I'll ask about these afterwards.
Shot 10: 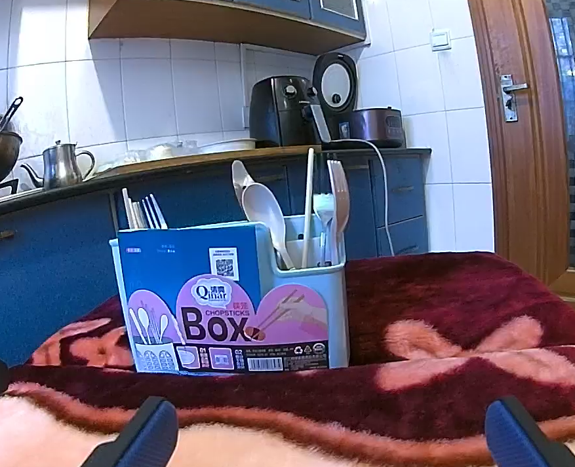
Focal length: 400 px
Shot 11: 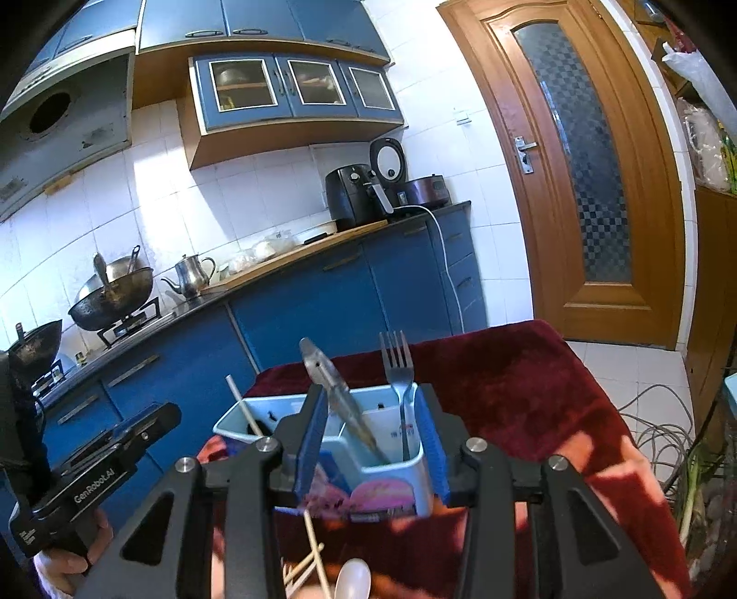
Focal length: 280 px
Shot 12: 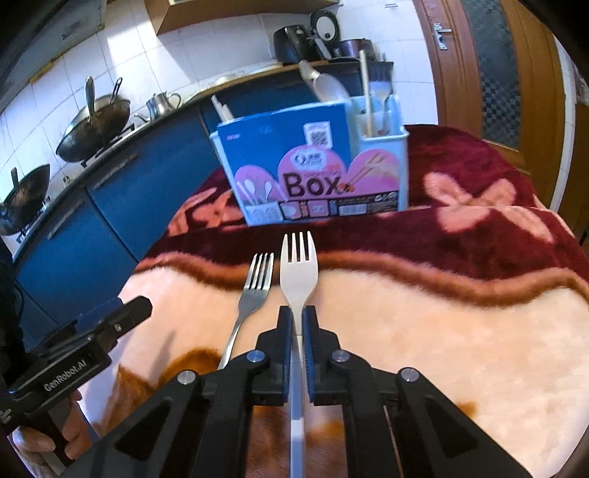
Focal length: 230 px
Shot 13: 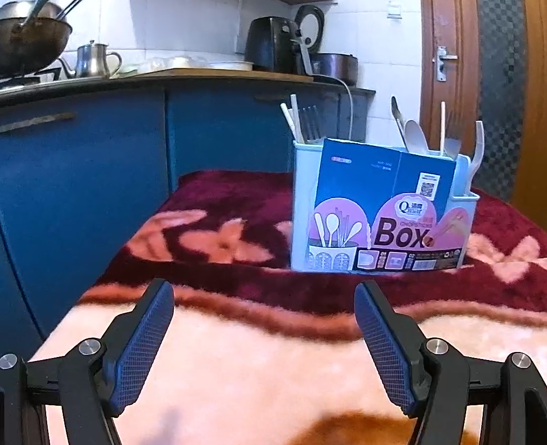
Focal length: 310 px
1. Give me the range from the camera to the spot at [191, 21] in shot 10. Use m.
~1.20 m
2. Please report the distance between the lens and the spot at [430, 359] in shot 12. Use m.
~0.10 m
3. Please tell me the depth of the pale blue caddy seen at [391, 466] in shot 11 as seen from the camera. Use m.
~0.19 m
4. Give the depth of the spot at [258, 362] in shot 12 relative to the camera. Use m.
~0.07 m
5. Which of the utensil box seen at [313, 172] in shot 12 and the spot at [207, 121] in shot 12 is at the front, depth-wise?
The utensil box seen at [313, 172] in shot 12
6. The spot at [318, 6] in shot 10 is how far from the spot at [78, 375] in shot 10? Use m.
~1.52 m
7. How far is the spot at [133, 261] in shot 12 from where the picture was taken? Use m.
~0.53 m
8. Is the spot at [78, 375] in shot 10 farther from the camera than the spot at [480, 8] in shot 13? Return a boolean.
False
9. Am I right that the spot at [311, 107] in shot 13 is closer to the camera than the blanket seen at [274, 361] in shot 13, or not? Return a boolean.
False
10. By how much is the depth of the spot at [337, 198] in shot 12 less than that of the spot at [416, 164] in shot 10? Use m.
1.32 m
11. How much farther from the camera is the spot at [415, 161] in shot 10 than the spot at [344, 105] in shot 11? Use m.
0.51 m
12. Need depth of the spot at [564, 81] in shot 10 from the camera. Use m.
~1.09 m
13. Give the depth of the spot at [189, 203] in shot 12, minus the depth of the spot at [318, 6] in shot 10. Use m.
-1.03 m
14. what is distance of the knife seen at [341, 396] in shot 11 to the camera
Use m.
~0.23 m
